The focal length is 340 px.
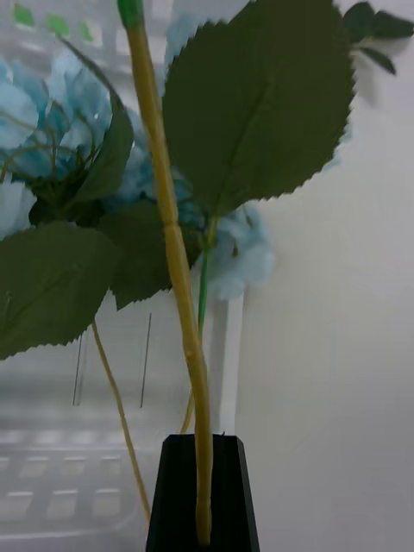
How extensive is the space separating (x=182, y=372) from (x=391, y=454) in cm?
22.7

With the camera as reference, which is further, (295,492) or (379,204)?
(379,204)

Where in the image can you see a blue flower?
[178,259]

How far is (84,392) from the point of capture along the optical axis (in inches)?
10.25

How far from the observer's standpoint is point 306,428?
0.310m

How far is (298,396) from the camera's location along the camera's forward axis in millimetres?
311

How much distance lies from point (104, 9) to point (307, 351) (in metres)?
0.324

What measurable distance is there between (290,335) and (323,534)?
183 millimetres

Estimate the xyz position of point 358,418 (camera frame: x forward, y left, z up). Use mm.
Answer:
(323, -147, -137)

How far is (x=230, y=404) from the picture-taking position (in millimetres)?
257

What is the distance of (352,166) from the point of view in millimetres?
349

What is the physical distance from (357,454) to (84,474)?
249 mm

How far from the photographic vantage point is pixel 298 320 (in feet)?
1.043

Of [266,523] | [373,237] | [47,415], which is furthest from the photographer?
[373,237]

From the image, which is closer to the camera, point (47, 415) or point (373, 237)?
point (47, 415)

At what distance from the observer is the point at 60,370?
10.15 inches

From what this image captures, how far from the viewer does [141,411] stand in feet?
0.882

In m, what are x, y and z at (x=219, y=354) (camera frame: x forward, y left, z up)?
(0.269, -0.011, -0.063)
